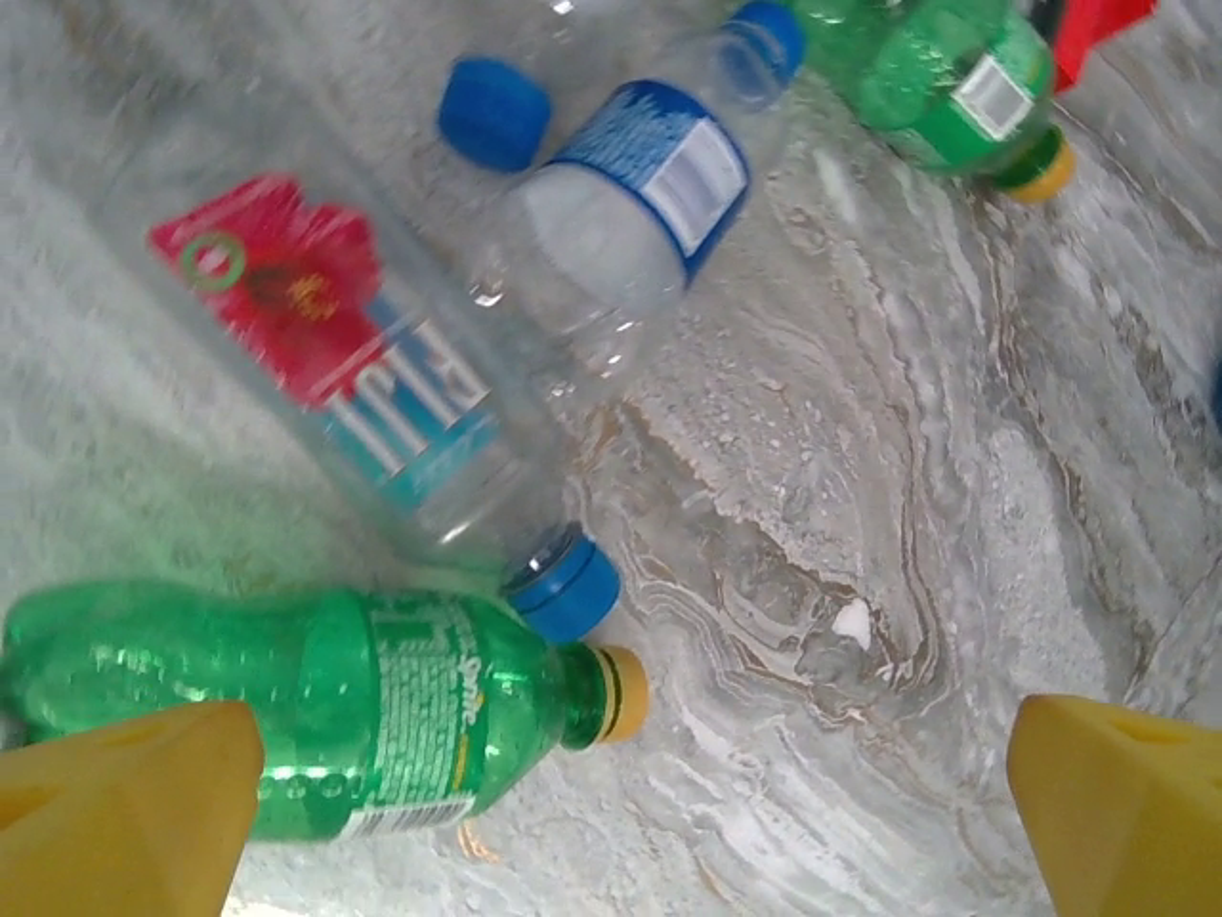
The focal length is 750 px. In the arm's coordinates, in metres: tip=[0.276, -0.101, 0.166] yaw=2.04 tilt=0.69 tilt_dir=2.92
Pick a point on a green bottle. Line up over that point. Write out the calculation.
Green bottle: pixel (405, 705)
Going straight down, the gripper lands at: (437, 628)
Offset right in the image ~ -0.009 m
Offset up in the image ~ -0.016 m
Image right, in the arm's axes = (cos(yaw), sin(yaw)) = (cos(2.04), sin(2.04)) = (-0.452, 0.892)
Image up, in the arm's axes = (-sin(yaw), cos(yaw)) = (-0.892, -0.452)
Move = offset right * image right + offset up * image up = -0.009 * (-0.452, 0.892) + (-0.016) * (-0.892, -0.452) = (0.018, -0.001) m
New position = tip + move = (0.276, -0.101) + (0.018, -0.001) = (0.294, -0.102) m
Distance to move = sqrt(0.018**2 + (-0.001)**2) = 0.018 m
Lined up before the move (within 0.02 m)? 0.018 < 0.02, so yes
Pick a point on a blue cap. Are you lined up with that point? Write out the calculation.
Blue cap: pixel (493, 113)
Going straight down, the gripper lands at: (437, 628)
Offset right in the image ~ 0.014 m
Offset up in the image ~ 0.139 m
Image right, in the arm's axes = (cos(yaw), sin(yaw)) = (cos(2.04), sin(2.04)) = (-0.452, 0.892)
Image up, in the arm's axes = (-sin(yaw), cos(yaw)) = (-0.892, -0.452)
Move = offset right * image right + offset up * image up = 0.014 * (-0.452, 0.892) + 0.139 * (-0.892, -0.452) = (-0.130, -0.050) m
New position = tip + move = (0.276, -0.101) + (-0.130, -0.050) = (0.146, -0.151) m
Distance to move = sqrt((-0.130)**2 + (-0.050)**2) = 0.139 m
Lined up (within 0.02 m)? 0.139 >= 0.02, so no
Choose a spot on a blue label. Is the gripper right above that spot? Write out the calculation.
Blue label: pixel (655, 142)
Going straight down, the gripper lands at: (437, 628)
Offset right in the image ~ 0.055 m
Offset up in the image ~ 0.131 m
Image right, in the arm's axes = (cos(yaw), sin(yaw)) = (cos(2.04), sin(2.04)) = (-0.452, 0.892)
Image up, in the arm's axes = (-sin(yaw), cos(yaw)) = (-0.892, -0.452)
Move = offset right * image right + offset up * image up = 0.055 * (-0.452, 0.892) + 0.131 * (-0.892, -0.452) = (-0.142, -0.010) m
New position = tip + move = (0.276, -0.101) + (-0.142, -0.010) = (0.134, -0.111) m
Distance to move = sqrt((-0.142)**2 + (-0.010)**2) = 0.142 m
Lined up (within 0.02 m)? 0.142 >= 0.02, so no
